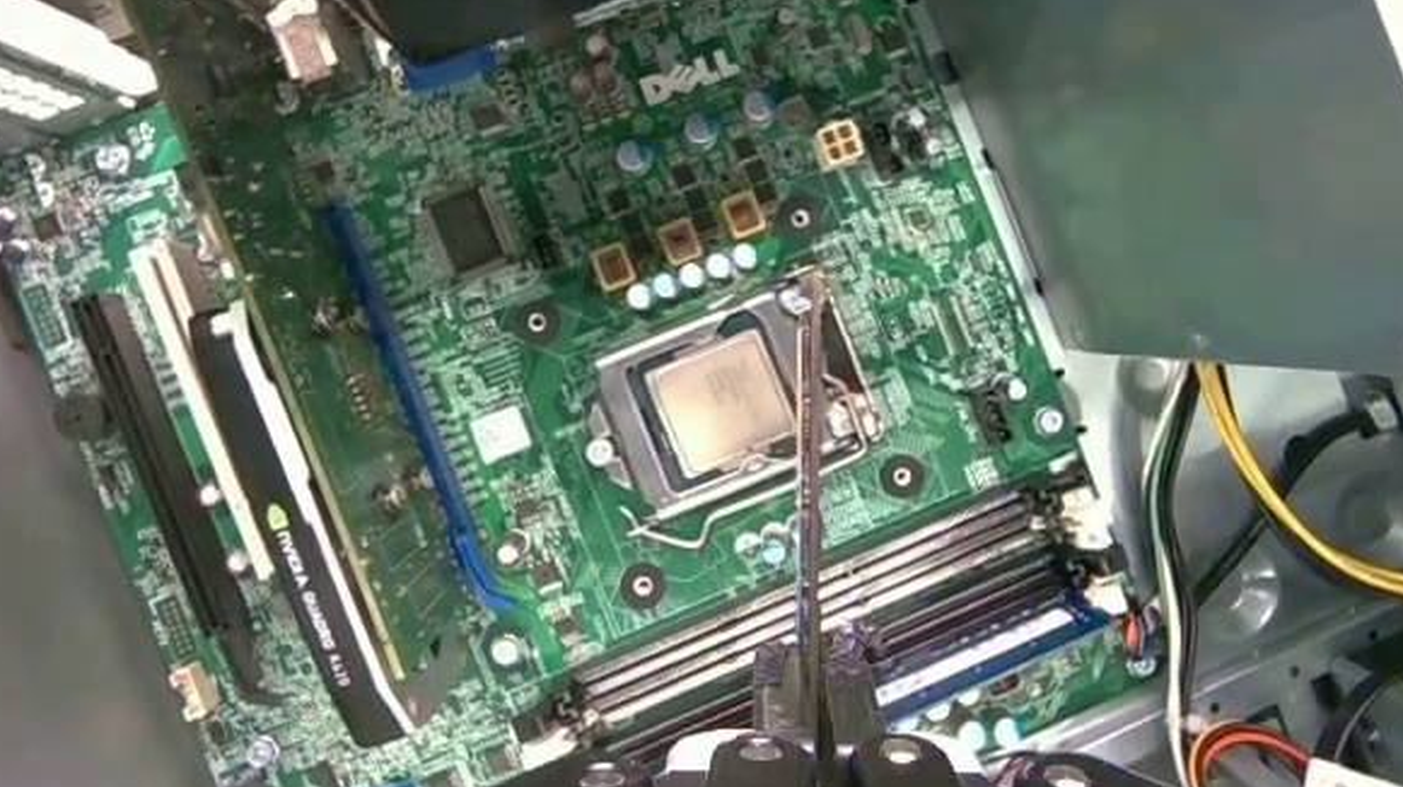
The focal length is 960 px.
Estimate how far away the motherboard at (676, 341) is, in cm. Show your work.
Actual size ≈ 24.6 cm
Edge pixels: (77, 441), (1013, 285)
Size in pixels = √((1013 − 77)² + (441 − 285)²) = 949 px
Depth = focal length × actual size ÷ size in pixels = 960 × 24.6 ÷ 949 = 24.9 cm
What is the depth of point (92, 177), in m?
0.244
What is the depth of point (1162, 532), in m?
0.261
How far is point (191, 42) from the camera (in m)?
0.193
